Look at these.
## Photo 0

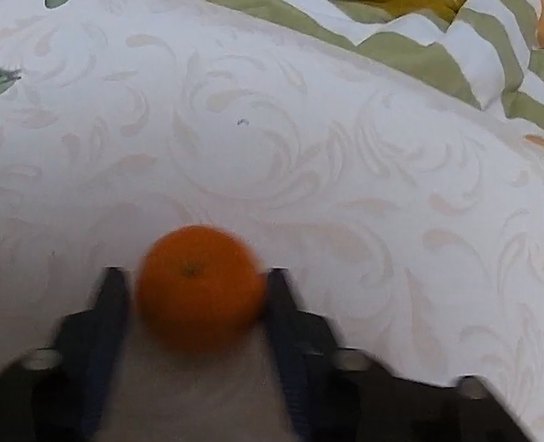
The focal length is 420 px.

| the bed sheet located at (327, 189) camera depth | 15.1 cm |
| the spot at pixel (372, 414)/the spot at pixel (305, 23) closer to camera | The spot at pixel (372, 414) |
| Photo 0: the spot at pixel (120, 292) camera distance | 10.3 cm |
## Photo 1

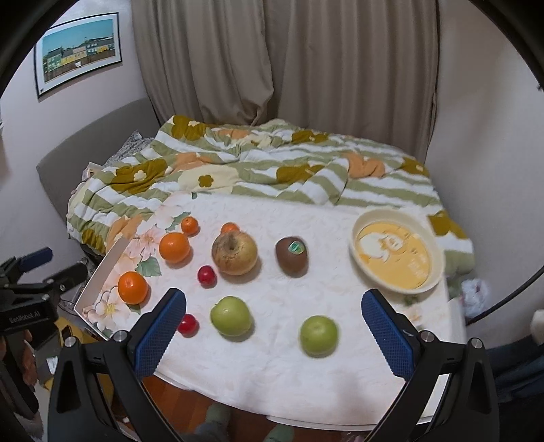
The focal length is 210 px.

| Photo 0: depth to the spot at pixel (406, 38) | 37.8 cm |
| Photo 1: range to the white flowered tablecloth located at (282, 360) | 24.2 cm |
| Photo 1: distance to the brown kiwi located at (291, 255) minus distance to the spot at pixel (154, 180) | -61.6 cm |
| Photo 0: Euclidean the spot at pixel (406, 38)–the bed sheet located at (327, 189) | 30.8 cm |
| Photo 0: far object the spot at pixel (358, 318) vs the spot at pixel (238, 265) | The spot at pixel (358, 318) |
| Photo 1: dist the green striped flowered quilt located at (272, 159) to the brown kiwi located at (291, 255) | 71.3 cm |
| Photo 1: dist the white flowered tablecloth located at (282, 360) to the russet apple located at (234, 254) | 17.0 cm |
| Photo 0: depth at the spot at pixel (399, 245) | 14.5 cm |
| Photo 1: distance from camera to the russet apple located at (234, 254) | 30.6 cm |
